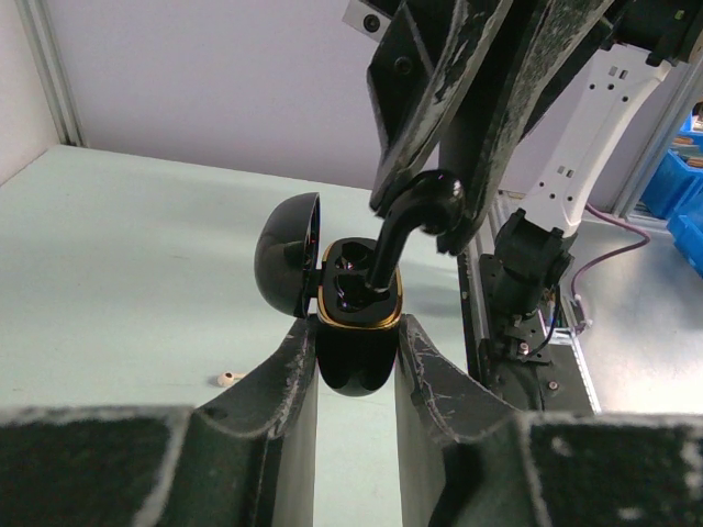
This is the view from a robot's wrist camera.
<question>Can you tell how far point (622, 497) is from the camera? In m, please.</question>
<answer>That's 0.033 m.</answer>
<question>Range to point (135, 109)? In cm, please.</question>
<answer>Point (135, 109) sits about 85.3 cm away.</answer>
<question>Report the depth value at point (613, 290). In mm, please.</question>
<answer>I'd say 695 mm.</answer>
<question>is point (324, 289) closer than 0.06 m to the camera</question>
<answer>no</answer>
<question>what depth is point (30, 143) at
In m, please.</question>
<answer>Around 0.797 m.</answer>
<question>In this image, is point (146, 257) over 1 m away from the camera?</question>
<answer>no</answer>
